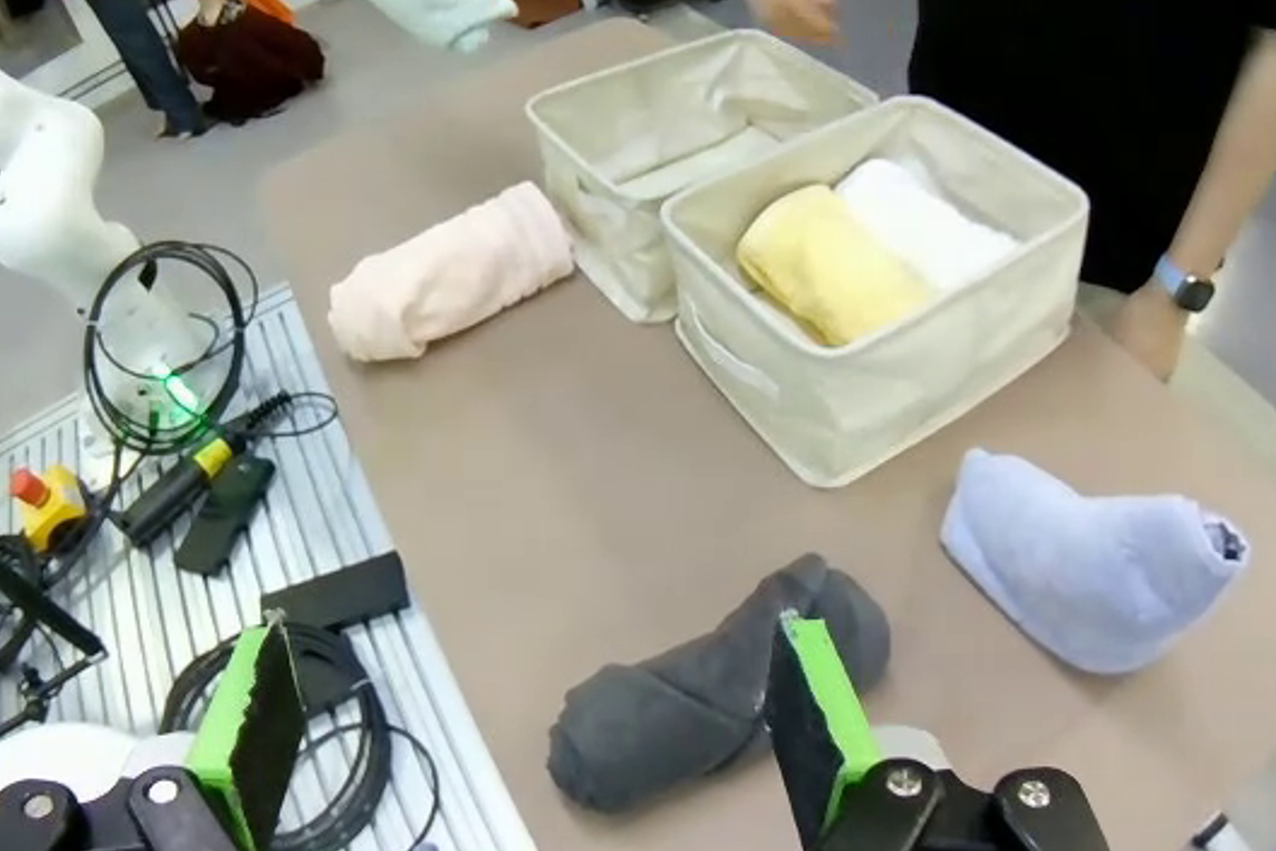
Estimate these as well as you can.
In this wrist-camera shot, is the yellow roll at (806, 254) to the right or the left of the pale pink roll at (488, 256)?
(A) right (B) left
A

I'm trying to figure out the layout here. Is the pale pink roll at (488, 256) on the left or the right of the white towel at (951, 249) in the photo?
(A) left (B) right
A

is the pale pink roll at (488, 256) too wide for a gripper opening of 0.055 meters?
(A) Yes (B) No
A

